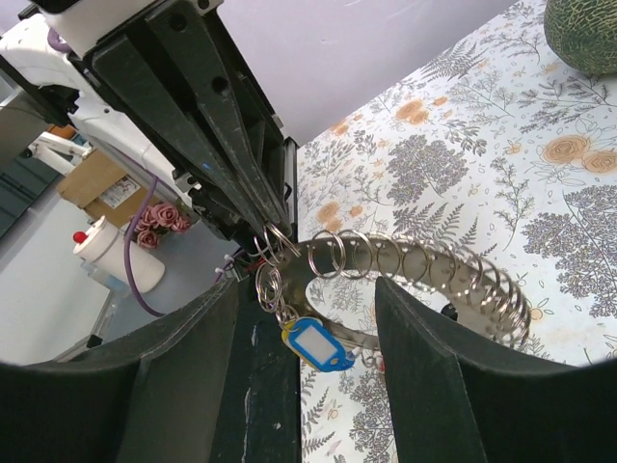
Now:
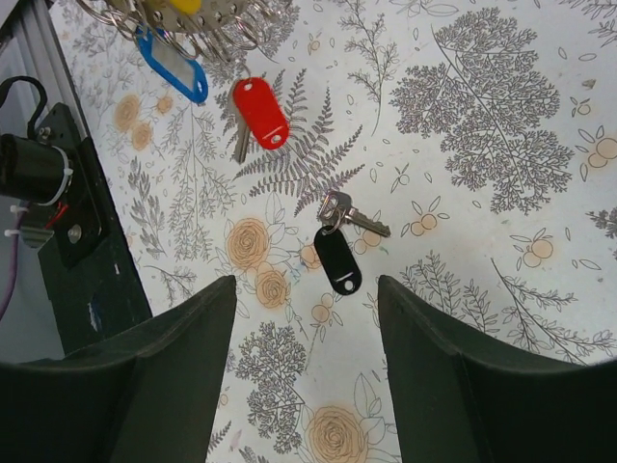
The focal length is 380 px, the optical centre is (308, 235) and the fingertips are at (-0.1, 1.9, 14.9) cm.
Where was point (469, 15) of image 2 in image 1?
[592, 188]
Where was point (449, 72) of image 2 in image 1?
[571, 220]
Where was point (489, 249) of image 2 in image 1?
[583, 341]
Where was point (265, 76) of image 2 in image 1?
[433, 205]
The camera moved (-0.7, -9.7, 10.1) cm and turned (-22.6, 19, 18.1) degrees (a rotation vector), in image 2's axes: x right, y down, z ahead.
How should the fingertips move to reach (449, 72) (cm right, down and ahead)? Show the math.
Match in image 1: (571, 220)
Lens distortion: small
With the camera's turn undone = (571, 220) rotated by (22.6, -19, -18.1) degrees = (397, 12)
Parallax in y = 12 − 72 = -60 px
Pixels from centre = 12 − 235 = -223 px
Depth = (focal length × move down − pixels from centre × move ahead) / parallax = (380 × (-9.7) − (-223) × 10.1) / (-60) = (-3686 − (-2252.3)) / (-60) = -1433.7 / (-60) = 23.9 cm
Right of the camera = (x − centre x) × depth / focal length = (449 − 308) × 23.9 / 380 = 8.9 cm
Down from the camera = (y − centre y) × depth / focal length = (72 − 235) × 23.9 / 380 = -10.3 cm
From the fingertips = (right, down, depth) − fingertips = (8.9, -10.3, 23.9) − (-0.1, 1.9, 14.9) = (9.0, -12.2, 9.0) cm
Would the fingertips close on that exact spot? no
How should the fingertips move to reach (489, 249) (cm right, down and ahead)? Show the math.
Match in image 1: (583, 341)
Lens distortion: small
With the camera's turn undone = (583, 341) rotated by (22.6, -19, -18.1) degrees = (419, 126)
Parallax in y = 126 − 249 = -123 px
Pixels from centre = 126 − 235 = -109 px
Depth = (focal length × move down − pixels from centre × move ahead) / parallax = (380 × (-9.7) − (-109) × 10.1) / (-123) = (-3686 − (-1100.9)) / (-123) = -2585.1 / (-123) = 21.0 cm
Right of the camera = (x − centre x) × depth / focal length = (489 − 308) × 21.0 / 380 = 10.0 cm
Down from the camera = (y − centre y) × depth / focal length = (249 − 235) × 21.0 / 380 = 0.8 cm
From the fingertips = (right, down, depth) − fingertips = (10.0, 0.8, 21.0) − (-0.1, 1.9, 14.9) = (10.1, -1.1, 6.1) cm
Would the fingertips close on that exact spot? no
